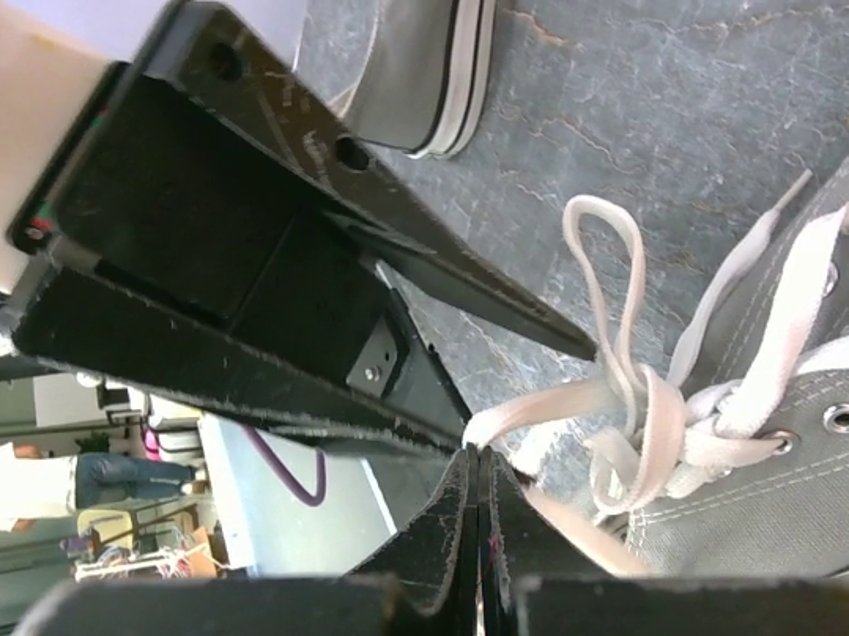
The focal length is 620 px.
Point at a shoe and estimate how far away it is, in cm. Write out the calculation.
Location: (415, 101)
Edge pixels: (365, 65), (485, 82)
Span in the image = √((485 − 365)² + (82 − 65)²) = 121 px
Physical span ≈ 6.4 cm
Depth = focal length × physical span ÷ span in the image = 620 × 6.4 ÷ 121 = 32.8 cm
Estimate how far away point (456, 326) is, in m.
0.364
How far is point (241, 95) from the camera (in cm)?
13.5
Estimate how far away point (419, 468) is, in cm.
39.9
